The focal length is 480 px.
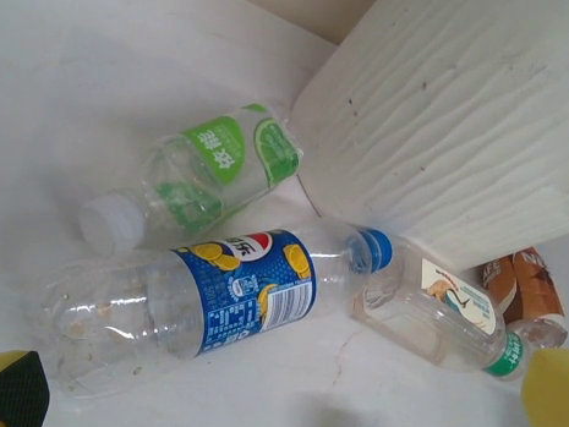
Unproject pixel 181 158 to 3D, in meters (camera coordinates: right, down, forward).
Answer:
(-0.056, -0.030, 0.263)

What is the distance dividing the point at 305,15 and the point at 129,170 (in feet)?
0.970

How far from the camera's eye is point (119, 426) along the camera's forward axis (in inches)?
9.30

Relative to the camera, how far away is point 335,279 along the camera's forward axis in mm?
310

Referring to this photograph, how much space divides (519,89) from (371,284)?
16.1 centimetres

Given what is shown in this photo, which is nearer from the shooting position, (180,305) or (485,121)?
(180,305)

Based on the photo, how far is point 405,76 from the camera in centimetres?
29.9

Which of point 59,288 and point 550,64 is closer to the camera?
point 59,288

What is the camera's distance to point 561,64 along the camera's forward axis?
0.760ft

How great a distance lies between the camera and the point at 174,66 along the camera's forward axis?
1.211ft

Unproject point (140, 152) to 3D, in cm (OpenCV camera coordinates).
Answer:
(-9.6, -4.1, 31.5)

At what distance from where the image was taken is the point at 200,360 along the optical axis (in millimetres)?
275

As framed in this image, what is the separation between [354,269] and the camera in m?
0.324

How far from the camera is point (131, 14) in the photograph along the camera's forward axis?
369 millimetres

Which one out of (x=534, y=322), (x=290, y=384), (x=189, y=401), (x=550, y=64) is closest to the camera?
(x=550, y=64)

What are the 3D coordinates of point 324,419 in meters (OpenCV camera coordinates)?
(0.025, 0.128, 0.305)

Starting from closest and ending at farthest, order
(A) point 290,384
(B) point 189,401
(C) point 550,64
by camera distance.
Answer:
(C) point 550,64 → (B) point 189,401 → (A) point 290,384

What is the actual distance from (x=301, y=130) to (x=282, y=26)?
0.153 m

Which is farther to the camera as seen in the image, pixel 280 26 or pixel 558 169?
pixel 280 26

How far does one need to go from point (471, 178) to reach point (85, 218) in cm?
22.3

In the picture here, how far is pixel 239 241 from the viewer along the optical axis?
266mm

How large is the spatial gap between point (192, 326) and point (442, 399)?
0.237 metres
